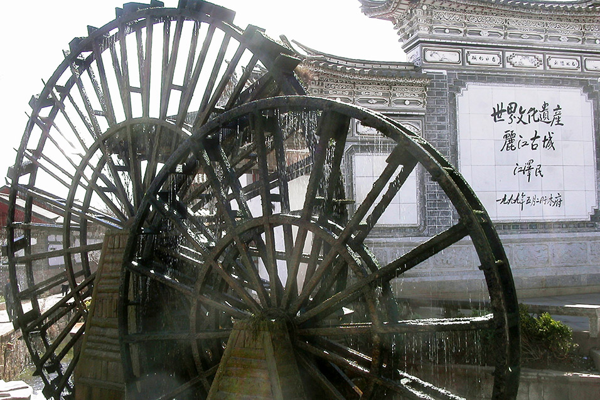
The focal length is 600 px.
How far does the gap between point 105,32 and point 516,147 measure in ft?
26.9

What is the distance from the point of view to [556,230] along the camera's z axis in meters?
12.4

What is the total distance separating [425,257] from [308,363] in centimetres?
134

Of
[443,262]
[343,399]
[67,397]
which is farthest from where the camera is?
[443,262]

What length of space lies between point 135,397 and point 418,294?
659cm

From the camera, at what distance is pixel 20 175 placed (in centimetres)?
878

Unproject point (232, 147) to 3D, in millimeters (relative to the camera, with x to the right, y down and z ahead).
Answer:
(-822, -634, 7363)

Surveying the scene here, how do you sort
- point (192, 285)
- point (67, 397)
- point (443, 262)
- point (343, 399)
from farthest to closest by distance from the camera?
point (443, 262) → point (67, 397) → point (192, 285) → point (343, 399)

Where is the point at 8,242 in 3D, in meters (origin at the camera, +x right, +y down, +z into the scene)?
(-4.16, 0.61, 8.62)

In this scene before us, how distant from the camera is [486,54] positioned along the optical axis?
1230 cm

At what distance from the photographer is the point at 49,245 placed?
59.9ft

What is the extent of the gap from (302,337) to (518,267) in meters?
8.26

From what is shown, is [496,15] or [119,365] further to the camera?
[496,15]

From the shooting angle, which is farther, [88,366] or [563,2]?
[563,2]

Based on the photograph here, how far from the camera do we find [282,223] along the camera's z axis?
16.9ft

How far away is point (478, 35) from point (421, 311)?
245 inches

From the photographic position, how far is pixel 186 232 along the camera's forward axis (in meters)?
5.95

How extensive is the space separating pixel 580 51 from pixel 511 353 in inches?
419

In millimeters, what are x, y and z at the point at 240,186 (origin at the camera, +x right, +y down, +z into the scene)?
(-590, -136, 5953)

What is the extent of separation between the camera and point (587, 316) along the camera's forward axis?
757cm

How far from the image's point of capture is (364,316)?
18.7ft

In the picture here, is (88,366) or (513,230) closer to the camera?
(88,366)

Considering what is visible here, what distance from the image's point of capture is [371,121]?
15.0 feet
